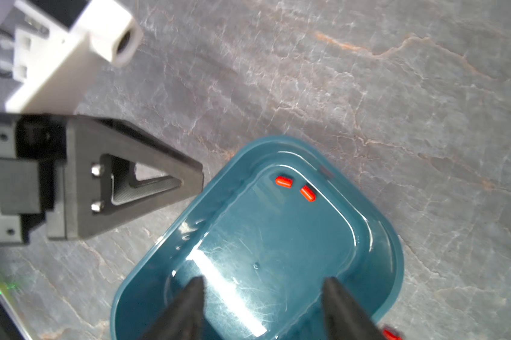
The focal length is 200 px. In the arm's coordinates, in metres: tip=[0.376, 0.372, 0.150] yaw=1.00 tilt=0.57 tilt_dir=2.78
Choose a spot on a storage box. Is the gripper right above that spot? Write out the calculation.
Storage box: pixel (268, 250)
Where the gripper would land: (277, 237)
Error right in the picture: about -0.009 m
Error up in the picture: about -0.014 m
Picture right, in the arm's axes = (cos(yaw), sin(yaw)) = (cos(1.00), sin(1.00)) = (0.540, 0.841)
Picture up, in the arm's axes = (-sin(yaw), cos(yaw)) = (-0.841, 0.540)
Move = error right * picture right + error up * picture up = -0.009 * (0.540, 0.841) + (-0.014) * (-0.841, 0.540) = (0.007, -0.015) m
Target = tip + move = (0.376, 0.372) + (0.007, -0.015) = (0.383, 0.357) m
Distance to move = sqrt(0.007^2 + (-0.015)^2) = 0.017 m
Lined up (within 0.02 m)? 0.017 < 0.02, so yes
